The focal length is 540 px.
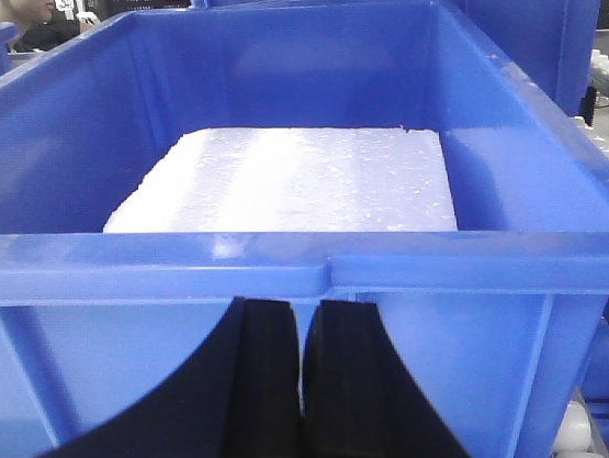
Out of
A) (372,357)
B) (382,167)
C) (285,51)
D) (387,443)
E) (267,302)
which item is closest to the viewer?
(387,443)

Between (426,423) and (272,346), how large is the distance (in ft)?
0.103

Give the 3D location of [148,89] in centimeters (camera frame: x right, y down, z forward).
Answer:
(-17.3, -15.5, 59.7)

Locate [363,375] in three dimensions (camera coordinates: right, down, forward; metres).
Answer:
(0.010, 0.024, 0.091)

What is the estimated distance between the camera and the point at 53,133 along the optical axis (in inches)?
15.38

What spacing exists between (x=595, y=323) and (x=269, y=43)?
467mm

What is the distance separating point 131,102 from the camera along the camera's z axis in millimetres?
557

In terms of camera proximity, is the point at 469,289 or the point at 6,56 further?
the point at 6,56

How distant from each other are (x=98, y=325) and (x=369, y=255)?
0.109 m

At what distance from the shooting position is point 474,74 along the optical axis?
0.392 meters

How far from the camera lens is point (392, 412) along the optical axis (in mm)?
83

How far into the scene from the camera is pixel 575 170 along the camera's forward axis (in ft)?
0.740

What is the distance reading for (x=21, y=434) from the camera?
0.831 ft

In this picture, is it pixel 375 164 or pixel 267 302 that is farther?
pixel 375 164

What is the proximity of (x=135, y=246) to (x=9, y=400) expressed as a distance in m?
0.117

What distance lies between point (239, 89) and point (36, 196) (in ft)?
0.992

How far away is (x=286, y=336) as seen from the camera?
10.3 centimetres

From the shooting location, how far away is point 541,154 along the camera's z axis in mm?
260

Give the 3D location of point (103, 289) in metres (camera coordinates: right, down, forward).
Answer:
(-0.065, 0.020, 0.175)

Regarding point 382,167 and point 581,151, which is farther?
point 382,167

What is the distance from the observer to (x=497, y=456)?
0.247 metres

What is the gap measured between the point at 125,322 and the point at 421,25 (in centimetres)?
47.0

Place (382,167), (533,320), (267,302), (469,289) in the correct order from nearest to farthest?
(267,302) < (469,289) < (533,320) < (382,167)
